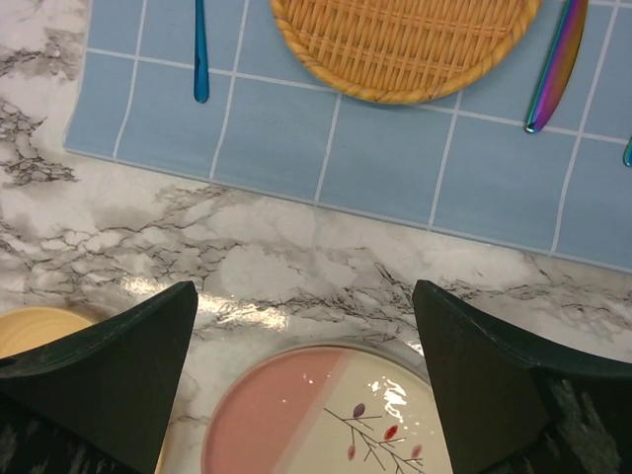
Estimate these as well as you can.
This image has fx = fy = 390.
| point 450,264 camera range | 11.0 in |
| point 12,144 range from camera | 12.9 in |
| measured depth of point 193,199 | 12.0 in |
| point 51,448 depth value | 2.8 in |
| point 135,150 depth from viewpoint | 12.0 in |
